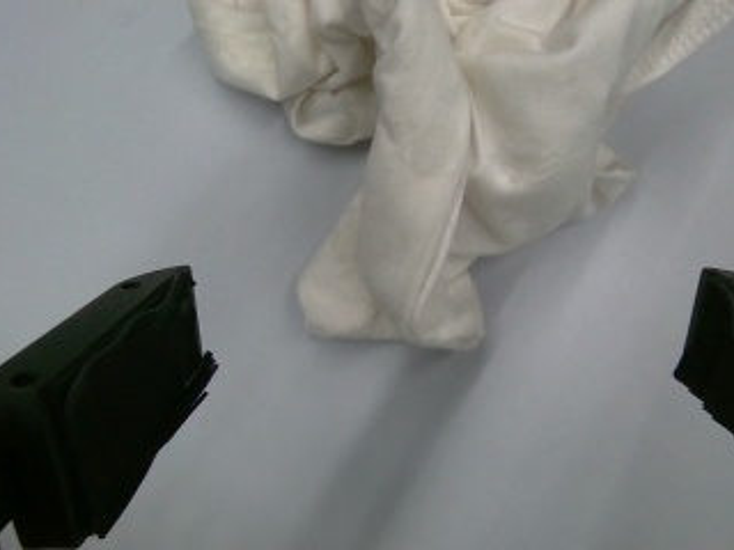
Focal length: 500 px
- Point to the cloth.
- column 457, row 147
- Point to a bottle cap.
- No bottle cap in this image.
